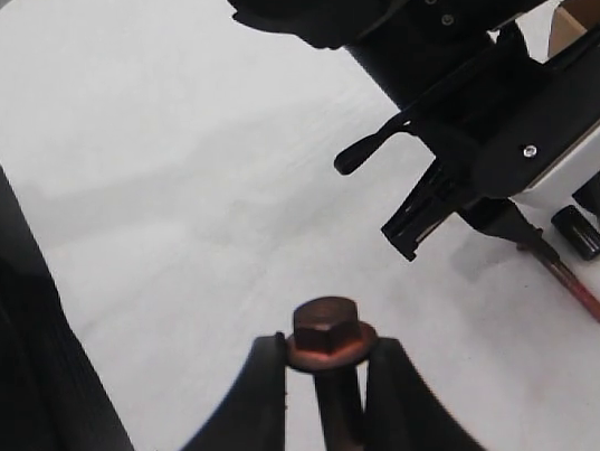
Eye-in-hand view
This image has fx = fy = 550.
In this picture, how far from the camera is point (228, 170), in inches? 18.3 in
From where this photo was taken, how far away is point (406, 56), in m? 0.213 m
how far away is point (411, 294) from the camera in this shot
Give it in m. 0.376 m
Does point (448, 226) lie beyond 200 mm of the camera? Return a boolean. true
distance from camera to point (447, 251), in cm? 38.0 cm
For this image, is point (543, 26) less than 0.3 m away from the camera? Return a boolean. false
